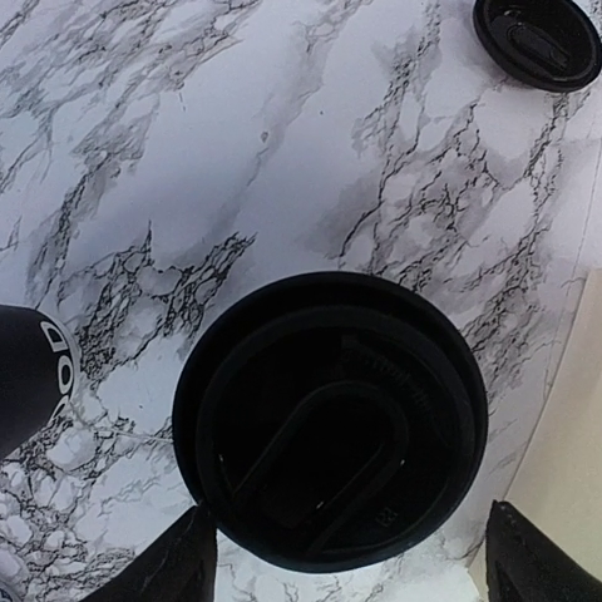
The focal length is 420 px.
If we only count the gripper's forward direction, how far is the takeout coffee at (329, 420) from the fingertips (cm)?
1.7 cm.
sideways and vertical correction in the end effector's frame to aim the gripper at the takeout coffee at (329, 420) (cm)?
0.5 cm to the left, then 2.1 cm up.
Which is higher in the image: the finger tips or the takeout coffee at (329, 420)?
The takeout coffee at (329, 420).
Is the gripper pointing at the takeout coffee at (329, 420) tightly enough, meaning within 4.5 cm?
Yes.
